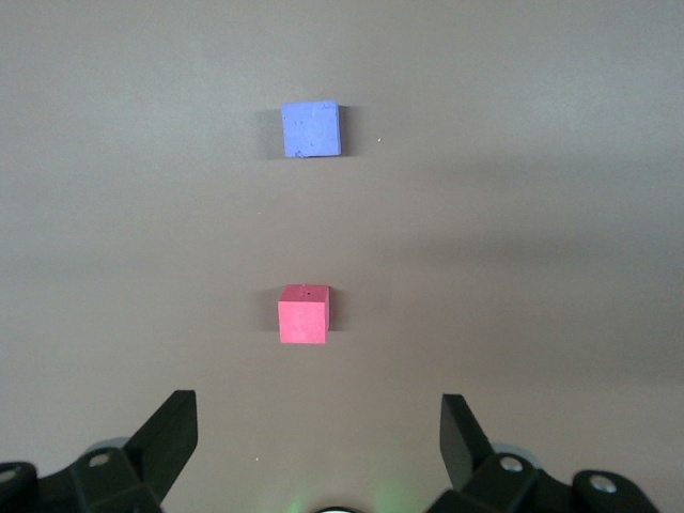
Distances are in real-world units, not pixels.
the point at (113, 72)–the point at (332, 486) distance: 0.69 m
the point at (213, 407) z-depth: 0.65 m
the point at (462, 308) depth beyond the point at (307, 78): 0.08 m
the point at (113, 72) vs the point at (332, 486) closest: the point at (113, 72)
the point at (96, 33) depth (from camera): 0.50 m
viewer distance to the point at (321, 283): 0.58 m
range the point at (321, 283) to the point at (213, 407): 0.27 m
